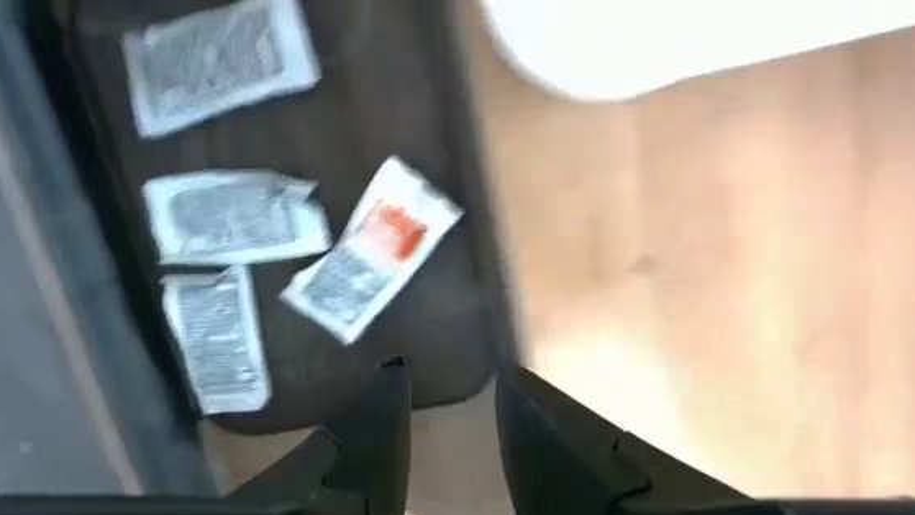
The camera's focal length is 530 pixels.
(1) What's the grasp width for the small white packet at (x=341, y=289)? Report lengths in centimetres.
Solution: 2.7 centimetres
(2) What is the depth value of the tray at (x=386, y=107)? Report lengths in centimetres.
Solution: 17.1 centimetres
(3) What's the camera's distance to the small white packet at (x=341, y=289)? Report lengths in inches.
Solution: 7.2 inches
